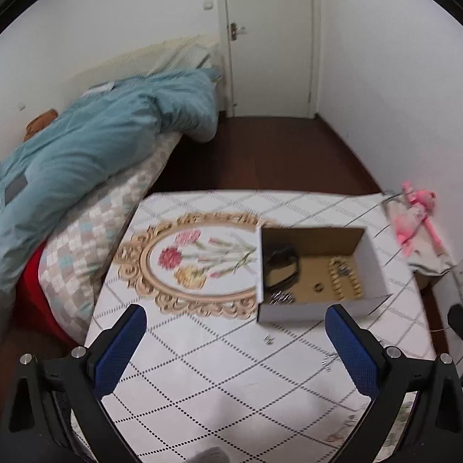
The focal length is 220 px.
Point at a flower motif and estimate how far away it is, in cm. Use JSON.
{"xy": [170, 258], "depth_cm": 36.4}
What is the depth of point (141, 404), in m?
0.212
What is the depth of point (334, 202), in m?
0.435
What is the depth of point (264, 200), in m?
0.446
